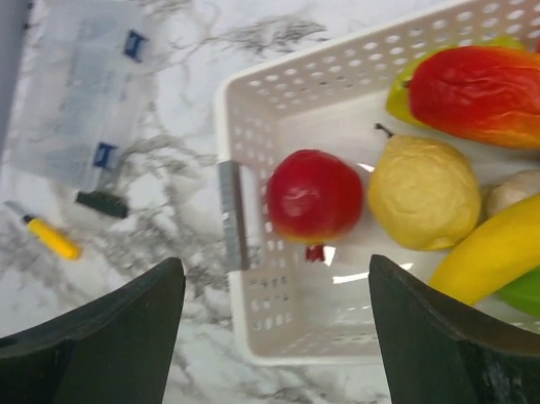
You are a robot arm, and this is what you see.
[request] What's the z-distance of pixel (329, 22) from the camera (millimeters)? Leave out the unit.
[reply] 366
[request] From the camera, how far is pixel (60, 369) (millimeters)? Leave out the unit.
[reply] 72
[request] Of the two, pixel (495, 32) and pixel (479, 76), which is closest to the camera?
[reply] pixel (479, 76)
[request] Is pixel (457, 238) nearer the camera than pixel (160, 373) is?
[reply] No
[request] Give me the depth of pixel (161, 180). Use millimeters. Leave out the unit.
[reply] 434
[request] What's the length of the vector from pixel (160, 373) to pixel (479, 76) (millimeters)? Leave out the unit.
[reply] 212
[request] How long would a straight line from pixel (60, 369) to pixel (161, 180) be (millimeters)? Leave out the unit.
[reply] 374
